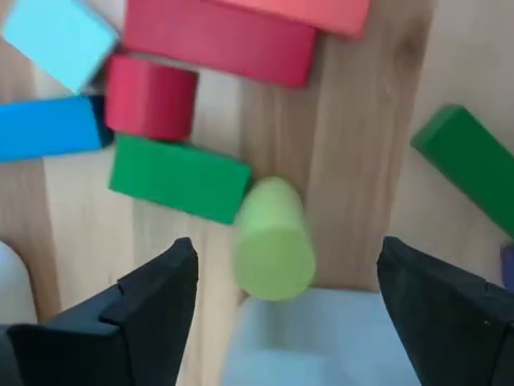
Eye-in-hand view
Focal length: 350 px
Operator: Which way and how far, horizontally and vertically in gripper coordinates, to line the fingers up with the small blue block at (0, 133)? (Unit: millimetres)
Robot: 122 left, 30 up
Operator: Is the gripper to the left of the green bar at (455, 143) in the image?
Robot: yes
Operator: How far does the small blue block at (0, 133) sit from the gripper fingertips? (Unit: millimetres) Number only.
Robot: 137
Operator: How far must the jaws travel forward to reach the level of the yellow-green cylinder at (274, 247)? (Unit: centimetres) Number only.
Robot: 0.7
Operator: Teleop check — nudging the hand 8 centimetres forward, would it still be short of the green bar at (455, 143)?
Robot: no
